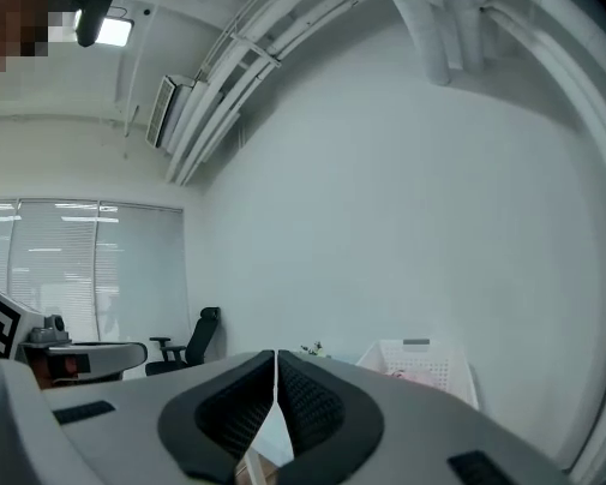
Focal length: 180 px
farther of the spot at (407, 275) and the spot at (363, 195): the spot at (363, 195)
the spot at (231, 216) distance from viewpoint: 174 centimeters
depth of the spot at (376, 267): 83 centimeters
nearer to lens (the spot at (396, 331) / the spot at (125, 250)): the spot at (396, 331)
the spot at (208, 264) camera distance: 217 centimeters
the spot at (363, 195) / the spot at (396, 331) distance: 67 centimeters
